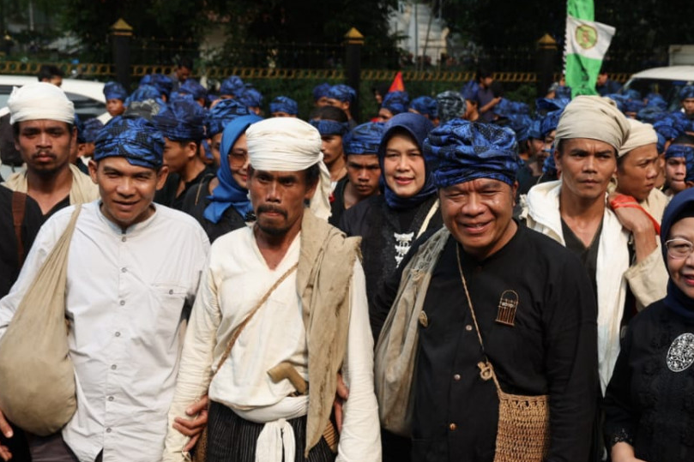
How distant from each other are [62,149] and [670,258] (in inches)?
116

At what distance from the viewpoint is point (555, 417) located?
10.9 ft

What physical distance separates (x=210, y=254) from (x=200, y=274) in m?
0.17

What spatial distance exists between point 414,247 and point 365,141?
5.47 ft

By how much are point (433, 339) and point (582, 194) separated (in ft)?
3.41

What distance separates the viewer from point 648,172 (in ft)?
15.5

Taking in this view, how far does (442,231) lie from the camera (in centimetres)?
378

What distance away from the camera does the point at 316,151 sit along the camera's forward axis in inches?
153

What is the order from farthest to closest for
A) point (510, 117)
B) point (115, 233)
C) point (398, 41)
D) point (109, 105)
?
point (398, 41) → point (109, 105) → point (510, 117) → point (115, 233)

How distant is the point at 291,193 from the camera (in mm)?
3808

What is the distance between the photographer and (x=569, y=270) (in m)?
3.36

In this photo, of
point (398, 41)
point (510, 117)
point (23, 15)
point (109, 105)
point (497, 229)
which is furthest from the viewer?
point (23, 15)

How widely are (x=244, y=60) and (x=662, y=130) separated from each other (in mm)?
11932

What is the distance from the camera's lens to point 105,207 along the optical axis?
13.4 feet

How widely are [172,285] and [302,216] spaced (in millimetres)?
575

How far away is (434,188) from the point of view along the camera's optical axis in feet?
15.2

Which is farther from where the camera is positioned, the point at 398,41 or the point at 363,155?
the point at 398,41

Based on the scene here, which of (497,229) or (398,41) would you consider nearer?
(497,229)

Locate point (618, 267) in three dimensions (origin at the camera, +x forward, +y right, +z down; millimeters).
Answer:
(4003, 1062, 143)

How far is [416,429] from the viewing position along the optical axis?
3.51 m

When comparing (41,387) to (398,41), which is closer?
(41,387)

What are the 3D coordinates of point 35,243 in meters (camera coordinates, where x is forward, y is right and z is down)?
(4.08, -1.20, 0.05)

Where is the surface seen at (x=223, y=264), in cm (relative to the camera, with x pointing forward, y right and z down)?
(386, -46, 12)
